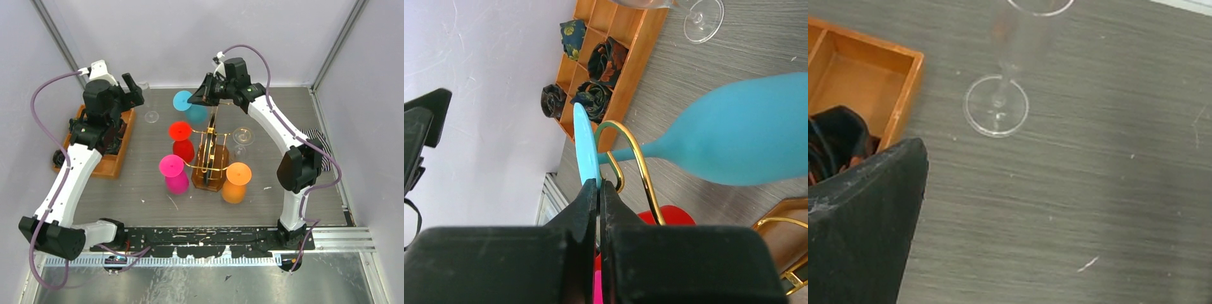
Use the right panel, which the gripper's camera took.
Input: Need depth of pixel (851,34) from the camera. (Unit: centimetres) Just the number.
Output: 48
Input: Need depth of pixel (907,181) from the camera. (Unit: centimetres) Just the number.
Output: 14
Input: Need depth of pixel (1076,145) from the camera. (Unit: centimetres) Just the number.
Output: 53
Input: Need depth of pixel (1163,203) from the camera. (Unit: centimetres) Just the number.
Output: 52
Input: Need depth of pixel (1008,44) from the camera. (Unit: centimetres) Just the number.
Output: 38
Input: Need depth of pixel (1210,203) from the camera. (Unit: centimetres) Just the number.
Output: 53
